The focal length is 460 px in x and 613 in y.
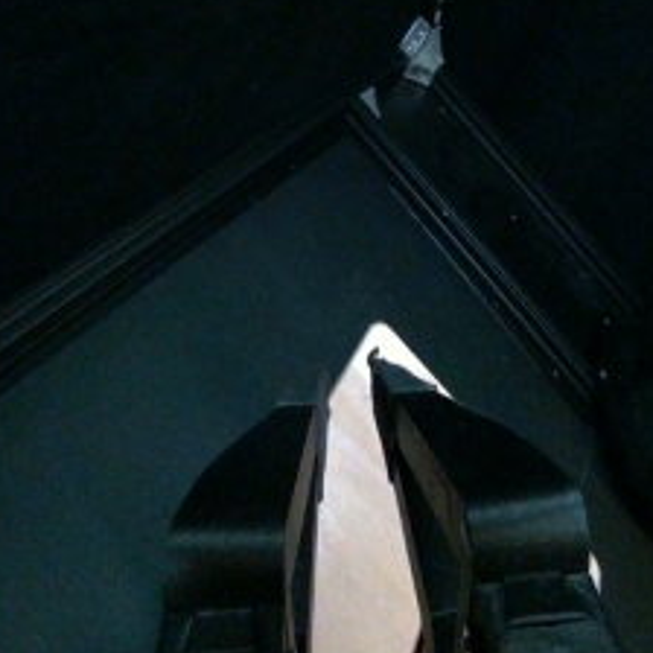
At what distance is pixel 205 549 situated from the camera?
0.234ft

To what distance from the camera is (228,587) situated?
0.071m

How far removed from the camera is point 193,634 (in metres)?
0.070

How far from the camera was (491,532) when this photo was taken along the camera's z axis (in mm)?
72

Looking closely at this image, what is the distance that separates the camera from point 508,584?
71 millimetres

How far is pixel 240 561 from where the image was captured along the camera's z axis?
0.071 meters
